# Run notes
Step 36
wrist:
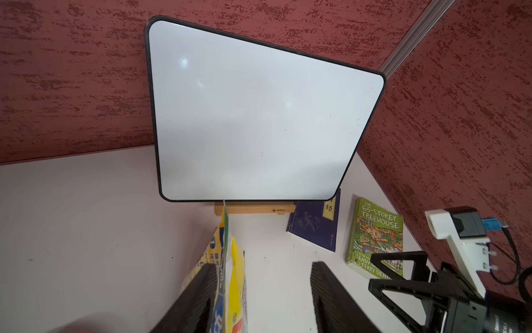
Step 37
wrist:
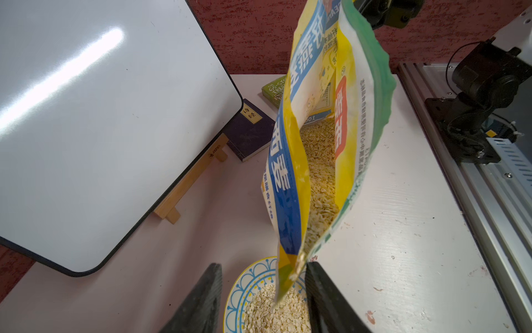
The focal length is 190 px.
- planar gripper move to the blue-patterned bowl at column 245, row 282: Left 2.5 centimetres, down 14.1 centimetres.
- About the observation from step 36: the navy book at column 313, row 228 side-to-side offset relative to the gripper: Right 12.9 centimetres.
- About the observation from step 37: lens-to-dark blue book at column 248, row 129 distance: 47.7 centimetres.
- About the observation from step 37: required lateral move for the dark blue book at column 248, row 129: Left.
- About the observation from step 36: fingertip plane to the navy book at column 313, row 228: 30.6 centimetres.
